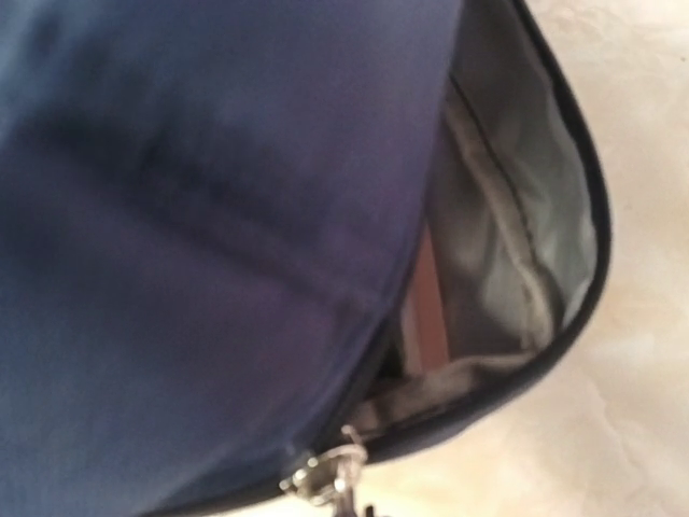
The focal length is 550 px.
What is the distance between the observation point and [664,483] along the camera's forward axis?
149mm

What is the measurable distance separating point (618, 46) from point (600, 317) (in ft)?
0.390

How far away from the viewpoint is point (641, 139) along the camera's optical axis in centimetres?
19.2

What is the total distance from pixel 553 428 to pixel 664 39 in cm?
16.8

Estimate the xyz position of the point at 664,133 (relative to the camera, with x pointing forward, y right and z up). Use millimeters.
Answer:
(190, 125, 48)

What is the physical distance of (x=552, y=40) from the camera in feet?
0.725

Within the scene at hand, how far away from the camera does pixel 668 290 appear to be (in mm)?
170

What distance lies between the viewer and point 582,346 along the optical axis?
17.4 cm

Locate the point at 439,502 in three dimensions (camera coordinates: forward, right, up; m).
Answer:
(0.170, 0.033, -0.080)

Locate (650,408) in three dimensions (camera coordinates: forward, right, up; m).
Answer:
(0.159, 0.100, -0.048)

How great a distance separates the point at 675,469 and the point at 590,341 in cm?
5.0

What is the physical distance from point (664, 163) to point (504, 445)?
0.391 ft

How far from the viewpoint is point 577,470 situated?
0.160 metres

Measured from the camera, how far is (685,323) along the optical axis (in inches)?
6.47

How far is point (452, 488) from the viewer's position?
0.171 meters

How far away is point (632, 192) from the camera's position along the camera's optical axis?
0.187 m

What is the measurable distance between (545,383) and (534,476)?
0.100 ft
